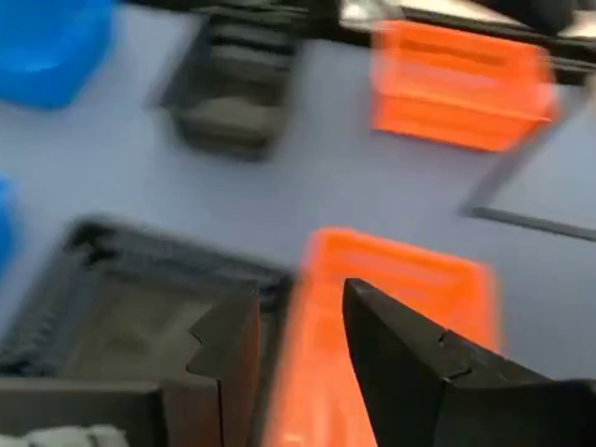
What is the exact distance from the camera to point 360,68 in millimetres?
459

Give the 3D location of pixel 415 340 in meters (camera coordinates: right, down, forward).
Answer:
(0.020, 0.020, 0.072)

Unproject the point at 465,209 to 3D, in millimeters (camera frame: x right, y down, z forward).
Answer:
(149, -13, 375)

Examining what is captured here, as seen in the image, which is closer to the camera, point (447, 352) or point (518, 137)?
point (447, 352)

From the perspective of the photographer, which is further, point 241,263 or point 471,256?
point 471,256

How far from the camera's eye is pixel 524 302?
334mm

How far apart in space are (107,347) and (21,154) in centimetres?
19.4

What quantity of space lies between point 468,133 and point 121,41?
37.2cm

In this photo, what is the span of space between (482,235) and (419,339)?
0.321 metres

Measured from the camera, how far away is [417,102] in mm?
365

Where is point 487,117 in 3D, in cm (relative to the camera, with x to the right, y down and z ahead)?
(16.6, -9.3, 37.0)

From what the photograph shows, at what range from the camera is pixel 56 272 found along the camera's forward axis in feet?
0.750

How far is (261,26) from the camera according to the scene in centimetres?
41.6

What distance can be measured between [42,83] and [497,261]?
41.4cm

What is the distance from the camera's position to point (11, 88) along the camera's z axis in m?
0.336

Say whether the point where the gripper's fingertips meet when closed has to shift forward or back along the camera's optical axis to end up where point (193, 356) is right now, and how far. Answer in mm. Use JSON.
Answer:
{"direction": "back", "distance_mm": 47}

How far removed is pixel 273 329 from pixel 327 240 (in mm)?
73

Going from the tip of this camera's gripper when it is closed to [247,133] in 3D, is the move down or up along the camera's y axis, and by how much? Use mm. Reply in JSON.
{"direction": "up", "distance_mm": 94}

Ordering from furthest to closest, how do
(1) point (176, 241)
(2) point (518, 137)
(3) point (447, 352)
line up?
1. (2) point (518, 137)
2. (1) point (176, 241)
3. (3) point (447, 352)

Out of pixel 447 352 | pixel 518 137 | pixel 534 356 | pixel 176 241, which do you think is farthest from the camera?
pixel 518 137

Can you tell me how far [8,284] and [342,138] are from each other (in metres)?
0.308

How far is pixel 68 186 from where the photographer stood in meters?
0.317

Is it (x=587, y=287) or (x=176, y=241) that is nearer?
(x=176, y=241)

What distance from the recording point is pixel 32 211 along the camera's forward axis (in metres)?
0.299

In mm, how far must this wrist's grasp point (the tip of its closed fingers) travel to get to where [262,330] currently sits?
178

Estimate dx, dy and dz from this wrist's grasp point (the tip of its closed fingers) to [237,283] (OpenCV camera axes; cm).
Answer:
(-4.2, 2.2, 16.2)

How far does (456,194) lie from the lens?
1.259ft
